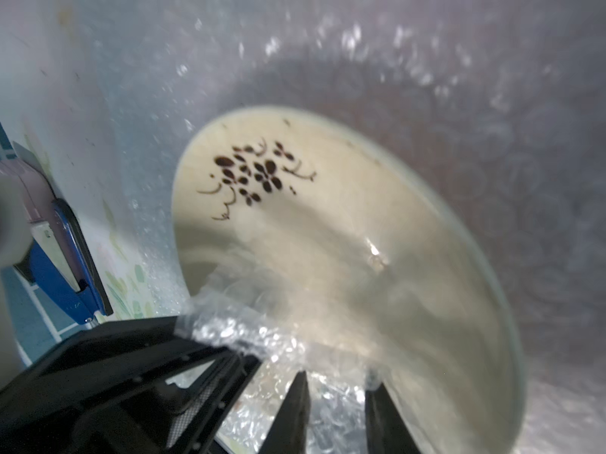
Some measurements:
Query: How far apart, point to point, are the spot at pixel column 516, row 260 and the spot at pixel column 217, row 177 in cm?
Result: My estimate is 10.6 centimetres.
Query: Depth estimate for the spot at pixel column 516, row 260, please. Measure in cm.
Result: 6.4 centimetres, roughly.
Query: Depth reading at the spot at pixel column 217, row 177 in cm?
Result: About 10.9 centimetres.
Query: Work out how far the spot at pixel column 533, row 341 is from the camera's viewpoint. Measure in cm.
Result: It's about 6.7 centimetres away.
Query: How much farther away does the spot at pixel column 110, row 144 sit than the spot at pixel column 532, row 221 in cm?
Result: Roughly 12.7 centimetres.
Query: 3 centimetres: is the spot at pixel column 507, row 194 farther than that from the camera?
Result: Yep
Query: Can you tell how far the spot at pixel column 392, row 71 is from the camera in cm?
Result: Roughly 6.7 centimetres.
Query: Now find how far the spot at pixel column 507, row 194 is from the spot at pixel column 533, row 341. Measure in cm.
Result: I get 4.2 centimetres.
